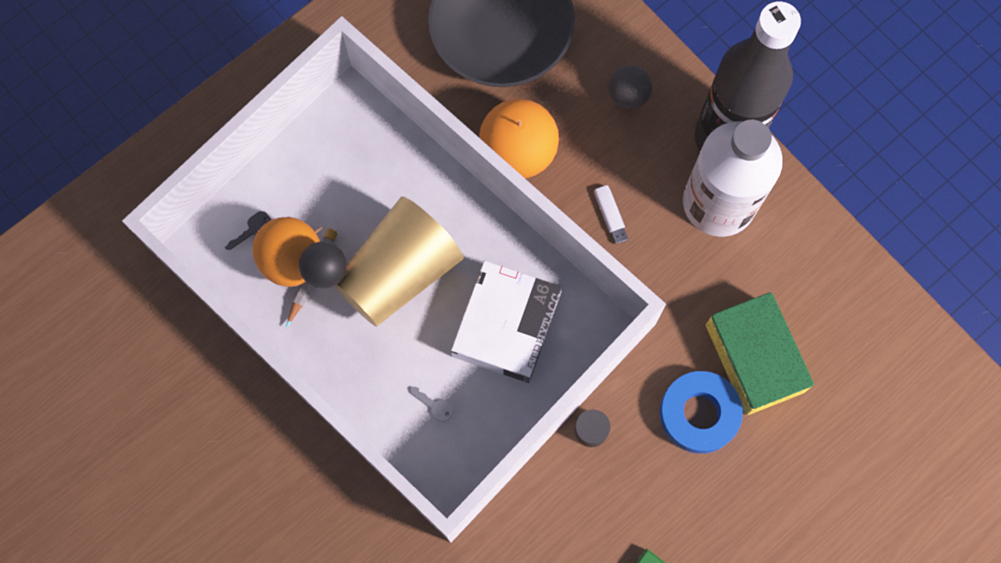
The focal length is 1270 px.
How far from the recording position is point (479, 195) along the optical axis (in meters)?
1.148

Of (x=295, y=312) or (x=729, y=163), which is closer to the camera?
(x=729, y=163)

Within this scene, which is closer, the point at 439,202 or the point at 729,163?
the point at 729,163

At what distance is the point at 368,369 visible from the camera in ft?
3.629

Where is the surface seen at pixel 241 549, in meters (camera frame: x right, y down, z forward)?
(-0.219, 0.226, 1.069)

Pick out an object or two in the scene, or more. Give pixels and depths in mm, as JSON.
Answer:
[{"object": "sponge", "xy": [758, 353], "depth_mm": 1075}, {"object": "USB stick", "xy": [611, 214], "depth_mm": 1137}]

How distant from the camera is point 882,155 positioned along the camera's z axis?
194.0 cm

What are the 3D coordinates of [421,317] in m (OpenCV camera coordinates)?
(-0.069, 0.032, 1.118)

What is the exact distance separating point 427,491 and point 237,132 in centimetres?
34.9

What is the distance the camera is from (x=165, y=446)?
3.583 feet

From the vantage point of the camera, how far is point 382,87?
3.796 feet

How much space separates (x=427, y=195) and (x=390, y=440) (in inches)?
8.81

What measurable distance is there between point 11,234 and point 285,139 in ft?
0.852

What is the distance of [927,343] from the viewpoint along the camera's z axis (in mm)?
1115

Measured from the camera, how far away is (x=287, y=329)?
111.6 cm

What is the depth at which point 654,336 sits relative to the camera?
111.7 cm

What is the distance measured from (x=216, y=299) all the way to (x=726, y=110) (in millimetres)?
451

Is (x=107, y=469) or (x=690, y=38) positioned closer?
(x=107, y=469)
